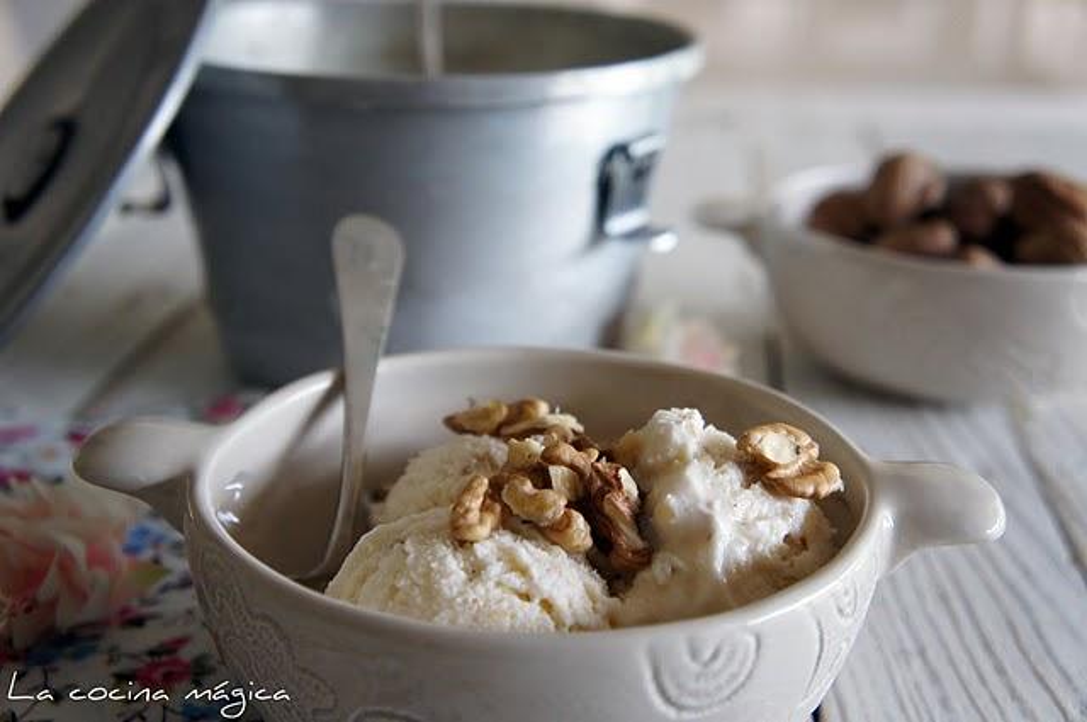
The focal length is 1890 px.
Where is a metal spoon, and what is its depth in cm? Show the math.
Position in the image: (362, 352)
Opposite edges: (332, 573), (372, 219)
Apparent size = √((372 - 332)² + (573 - 219)²) = 356 px
True size ≈ 8.0 cm
Distance from the camera = focal length · true size / apparent size = 1890 · 8.0 / 356 = 42.5 cm
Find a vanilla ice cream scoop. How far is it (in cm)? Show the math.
Position in the image: (473, 578)
Opposite edges: (343, 564), (612, 598)
Apparent size = √((612 - 343)² + (598 - 564)²) = 271 px
True size ≈ 5.0 cm
Distance from the camera = focal length · true size / apparent size = 1890 · 5.0 / 271 = 34.9 cm
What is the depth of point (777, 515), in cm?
36.1
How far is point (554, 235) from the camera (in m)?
0.52
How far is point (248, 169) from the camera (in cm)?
50.4
